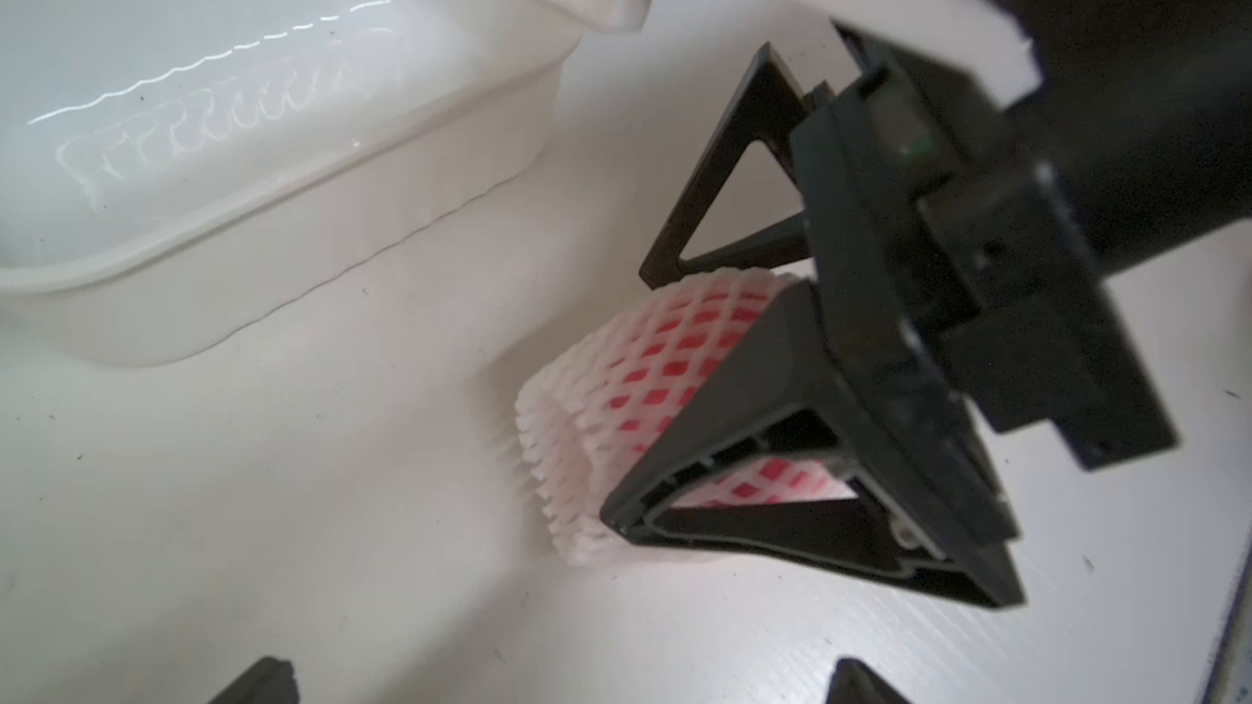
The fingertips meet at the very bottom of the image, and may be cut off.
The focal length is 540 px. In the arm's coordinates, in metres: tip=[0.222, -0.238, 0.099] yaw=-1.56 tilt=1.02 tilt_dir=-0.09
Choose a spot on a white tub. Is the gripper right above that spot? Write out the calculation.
White tub: pixel (137, 108)
Where the gripper would land: (521, 701)
Error right in the picture ≈ -0.180 m
Error up in the picture ≈ 0.217 m
Picture right, in the arm's axes = (cos(yaw), sin(yaw)) = (cos(-1.56), sin(-1.56)) = (0.011, -1.000)
Picture up, in the arm's axes = (-sin(yaw), cos(yaw)) = (1.000, 0.011)
Move = error right × picture right + error up × picture up = -0.180 × (0.011, -1.000) + 0.217 × (1.000, 0.011) = (0.215, 0.182) m
Target = tip + move = (0.222, -0.238) + (0.215, 0.182) = (0.437, -0.056) m
Length of the move = √(0.215² + 0.182²) = 0.282 m
Lined up (within 0.02 m)? 0.282 ≥ 0.02, so no
